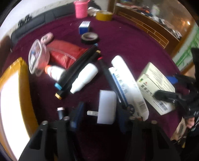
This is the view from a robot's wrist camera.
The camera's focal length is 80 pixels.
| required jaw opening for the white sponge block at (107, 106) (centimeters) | 2.3 |
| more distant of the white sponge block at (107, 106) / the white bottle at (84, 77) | white bottle |
